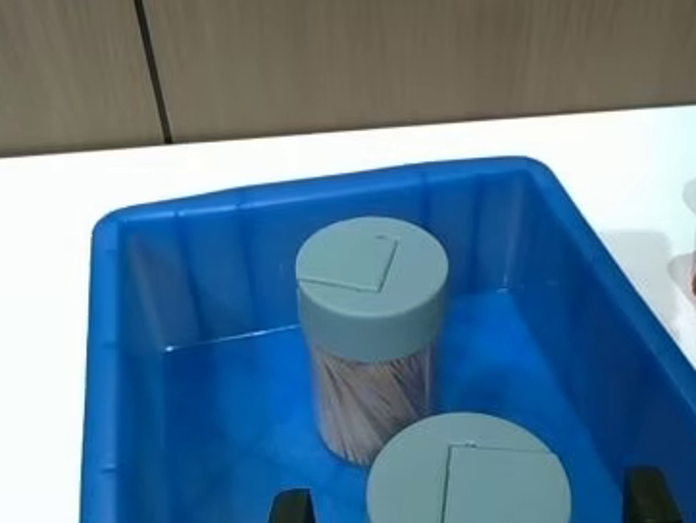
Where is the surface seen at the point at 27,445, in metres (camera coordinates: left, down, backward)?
(0.124, 0.072, -0.311)

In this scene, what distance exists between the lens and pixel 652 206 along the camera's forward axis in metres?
0.414

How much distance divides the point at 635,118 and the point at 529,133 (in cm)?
7.9

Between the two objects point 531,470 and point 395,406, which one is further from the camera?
point 395,406

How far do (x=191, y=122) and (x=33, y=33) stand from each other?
0.094 meters

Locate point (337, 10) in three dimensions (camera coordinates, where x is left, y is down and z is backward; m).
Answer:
(0.005, -0.142, -0.431)

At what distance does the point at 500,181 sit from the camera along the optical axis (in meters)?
0.315

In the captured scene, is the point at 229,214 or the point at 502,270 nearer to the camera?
the point at 229,214

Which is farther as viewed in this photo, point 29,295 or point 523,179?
point 29,295

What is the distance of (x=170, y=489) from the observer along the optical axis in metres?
0.280

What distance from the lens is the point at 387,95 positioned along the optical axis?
1.540 ft

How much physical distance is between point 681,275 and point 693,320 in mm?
32

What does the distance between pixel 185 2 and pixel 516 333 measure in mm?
251

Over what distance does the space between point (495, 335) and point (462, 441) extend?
0.149 meters

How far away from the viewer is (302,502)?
0.182 m

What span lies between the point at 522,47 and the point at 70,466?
33.8cm

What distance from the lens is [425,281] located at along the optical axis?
0.783ft

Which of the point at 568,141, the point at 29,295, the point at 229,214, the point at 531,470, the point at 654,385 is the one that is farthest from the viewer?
the point at 568,141

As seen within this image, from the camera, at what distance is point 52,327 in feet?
1.175

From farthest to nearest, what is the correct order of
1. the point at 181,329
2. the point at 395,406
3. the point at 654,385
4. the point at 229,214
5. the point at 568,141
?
the point at 568,141 > the point at 181,329 > the point at 229,214 > the point at 395,406 > the point at 654,385

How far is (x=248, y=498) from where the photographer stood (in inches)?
10.95

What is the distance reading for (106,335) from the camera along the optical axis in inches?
9.69

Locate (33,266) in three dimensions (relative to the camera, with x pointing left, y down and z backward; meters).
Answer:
(0.152, 0.002, -0.390)
